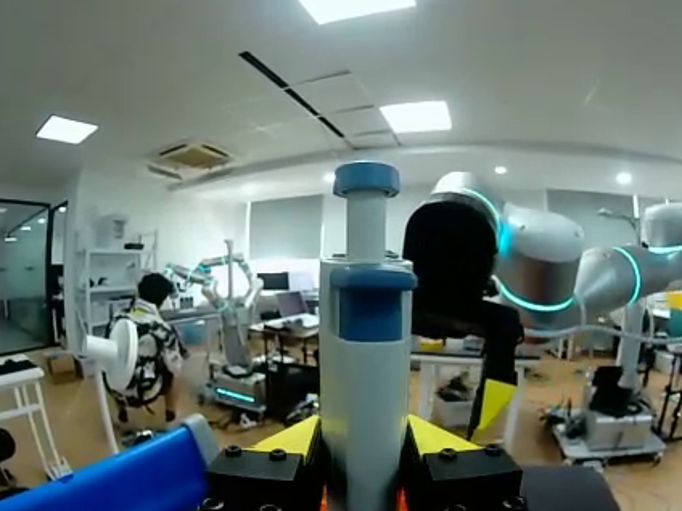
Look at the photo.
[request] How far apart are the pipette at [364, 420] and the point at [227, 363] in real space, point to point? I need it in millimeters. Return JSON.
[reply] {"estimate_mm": 3018}
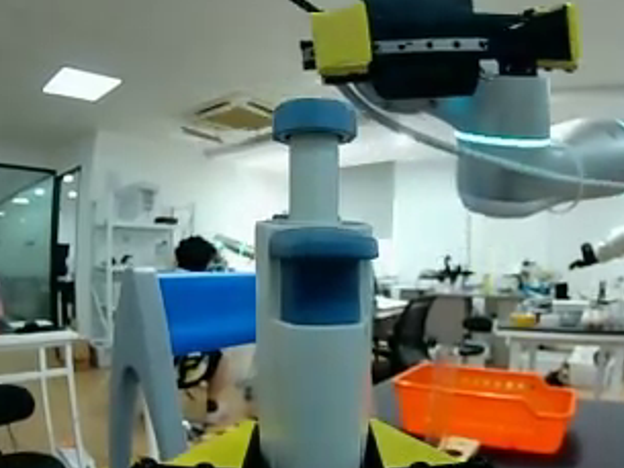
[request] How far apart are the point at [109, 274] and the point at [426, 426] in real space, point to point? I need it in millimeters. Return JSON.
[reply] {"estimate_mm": 4314}
